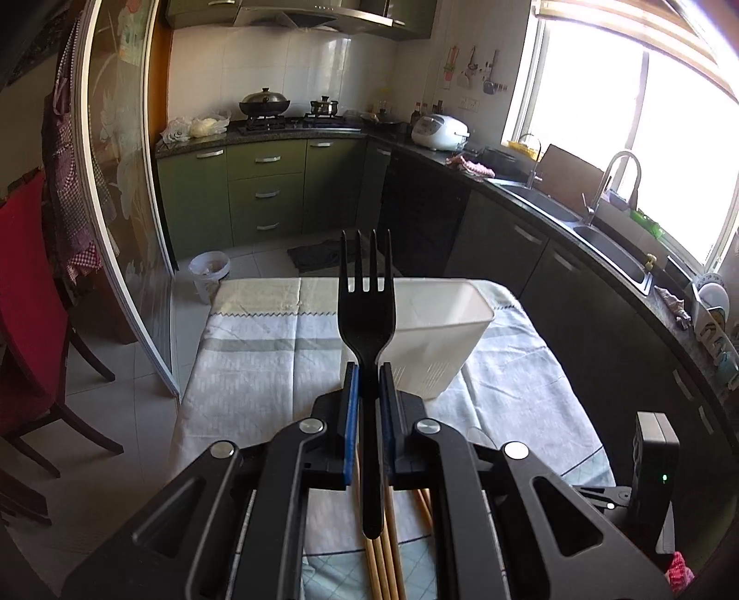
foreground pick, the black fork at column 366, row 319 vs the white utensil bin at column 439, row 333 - The black fork.
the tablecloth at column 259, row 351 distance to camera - 382 mm.
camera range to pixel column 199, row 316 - 1304 mm.
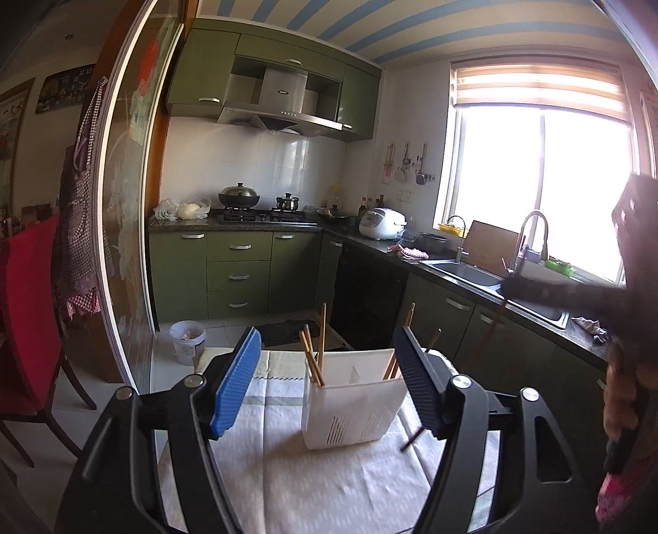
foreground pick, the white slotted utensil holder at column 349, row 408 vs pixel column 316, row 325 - The white slotted utensil holder at column 349, row 408.
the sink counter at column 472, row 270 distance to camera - 1298 mm.
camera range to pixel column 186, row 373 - 1248 mm.
